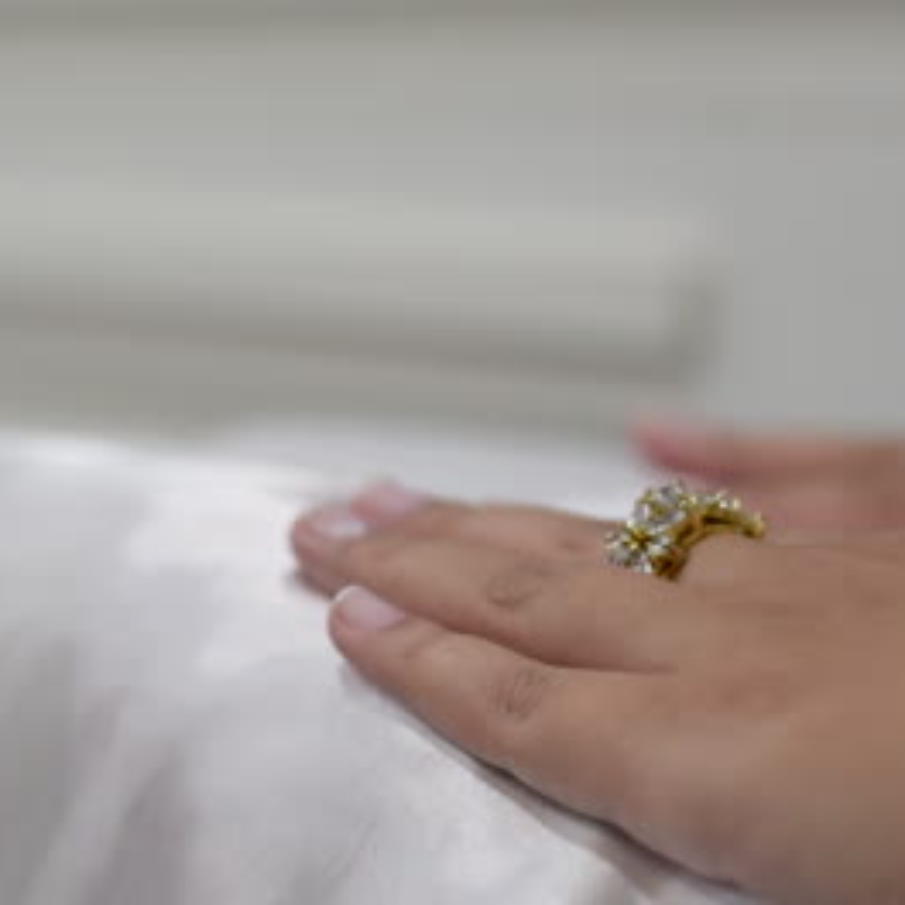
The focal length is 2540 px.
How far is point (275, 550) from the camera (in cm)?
40.3
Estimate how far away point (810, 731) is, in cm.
32.5
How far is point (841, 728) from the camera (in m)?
0.324
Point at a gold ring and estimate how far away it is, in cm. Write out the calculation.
Position in the image: (677, 529)
Endpoints: (608, 550), (755, 512)
Size in the image = √((755 - 608)² + (550 - 512)²) = 152 px
Real size ≈ 2.3 cm
Depth = focal length · real size / size in the image = 2540 · 2.3 / 152 = 38.4 cm
